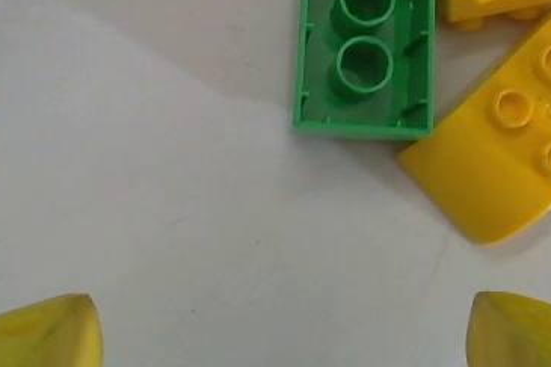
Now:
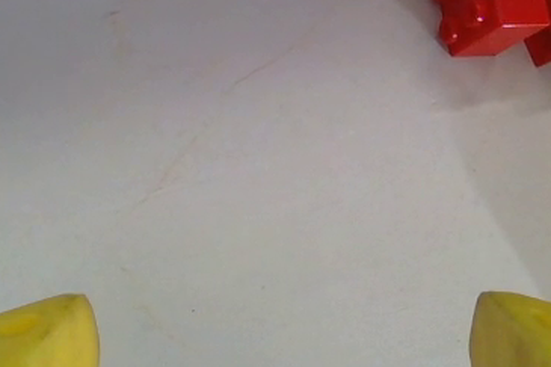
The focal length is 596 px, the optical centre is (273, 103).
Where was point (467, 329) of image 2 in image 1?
[265, 221]
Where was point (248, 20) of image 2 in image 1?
out of view
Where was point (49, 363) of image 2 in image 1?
on the gripper
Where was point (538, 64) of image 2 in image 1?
out of view
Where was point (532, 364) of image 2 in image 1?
on the gripper
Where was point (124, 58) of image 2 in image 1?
out of view
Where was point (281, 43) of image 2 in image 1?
out of view
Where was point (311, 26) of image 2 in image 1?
out of view
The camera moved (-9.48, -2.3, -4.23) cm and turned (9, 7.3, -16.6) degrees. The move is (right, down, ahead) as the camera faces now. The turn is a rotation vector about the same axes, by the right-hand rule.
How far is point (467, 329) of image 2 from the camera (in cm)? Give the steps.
In image 1: (265, 221)
Lens distortion: small
Without the rotation = (265, 221) rotated by (-9, -7.3, 16.6) degrees = (138, 304)
Shift in x = 138 - 467 = -329 px
Pixels from centre = 138 - 273 = -135 px
Depth = (focal length · move right - pixels from centre · move ahead) / shift = (596 · (-9.48) - (-135) · (-4.23)) / (-329) = (-5650.08 - 571.05) / (-329) = -6221.13 / (-329) = 18.9 cm
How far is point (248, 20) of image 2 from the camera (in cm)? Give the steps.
In image 1: out of view, so can't triangulate
Depth ≈ 19.7 cm
